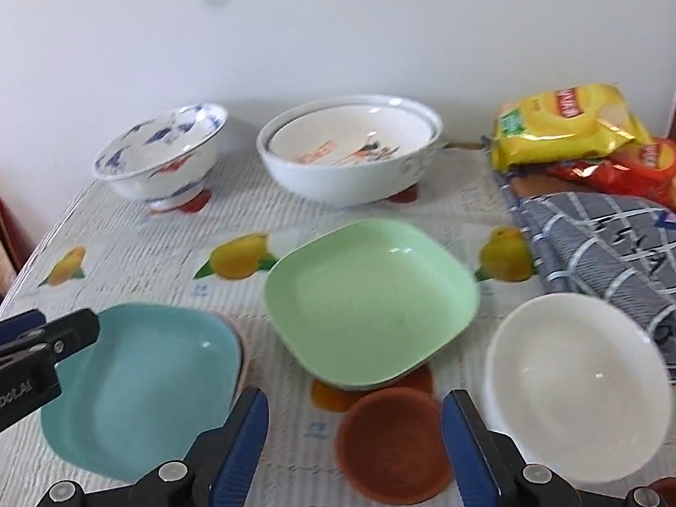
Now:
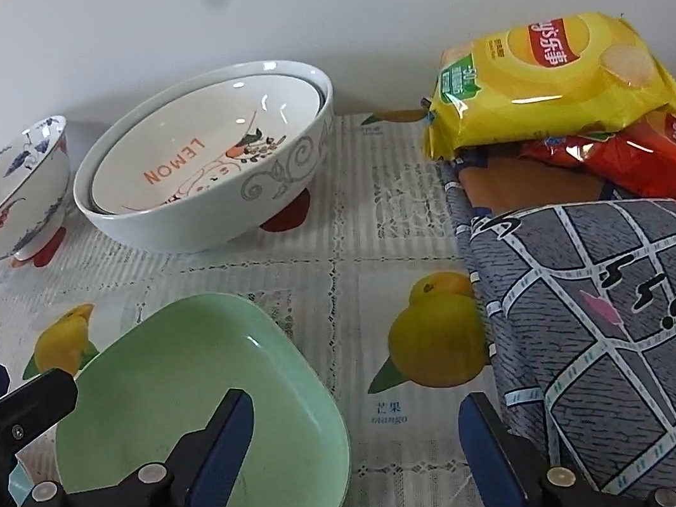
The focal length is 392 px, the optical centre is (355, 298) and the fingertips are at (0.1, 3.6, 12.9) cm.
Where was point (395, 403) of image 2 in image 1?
[487, 287]
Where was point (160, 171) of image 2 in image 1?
[305, 158]
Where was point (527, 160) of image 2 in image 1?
[551, 176]
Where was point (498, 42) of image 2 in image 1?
[536, 101]
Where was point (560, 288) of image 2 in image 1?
[572, 220]
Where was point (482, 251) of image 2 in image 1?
[530, 208]
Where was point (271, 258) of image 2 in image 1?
[400, 215]
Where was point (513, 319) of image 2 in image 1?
[549, 238]
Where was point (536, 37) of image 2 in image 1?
[559, 99]
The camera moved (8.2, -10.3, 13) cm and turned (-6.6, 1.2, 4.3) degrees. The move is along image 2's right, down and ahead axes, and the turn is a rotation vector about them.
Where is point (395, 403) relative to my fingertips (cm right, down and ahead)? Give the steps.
In image 1: (487, 287)
Lens distortion: small
Corrected for the turn = (487, 287) rotated by (6.6, -1.2, -4.3) degrees = (476, 232)
Parallax in y = 232 - 403 = -171 px
Pixels from centre = 232 - 298 = -66 px
Depth = (focal length * move down - pixels from centre * move ahead) / parallax = (392 * (-10.3) - (-66) * 13) / (-171) = (-4037.6 - (-858)) / (-171) = -3179.6 / (-171) = 18.6 cm
Right of the camera ≈ 2.0 cm
Down from the camera ≈ 5.1 cm
From the fingertips = (right, down, depth) - fingertips = (2.0, 5.1, 18.6) - (0.1, 3.6, 12.9) = (1.9, 1.5, 5.7) cm
Between the fingers? no
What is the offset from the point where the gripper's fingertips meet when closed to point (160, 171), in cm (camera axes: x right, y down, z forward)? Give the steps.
In image 1: (305, 158)
Lens distortion: too large to triangulate
Estimated depth ≈ 28.6 cm
Right of the camera ≈ -16.3 cm
Down from the camera ≈ -10.6 cm
From the fingertips = (right, down, depth) - fingertips = (-16.3, -10.6, 28.6) - (0.1, 3.6, 12.9) = (-16.4, -14.2, 15.7) cm
Between the fingers? no
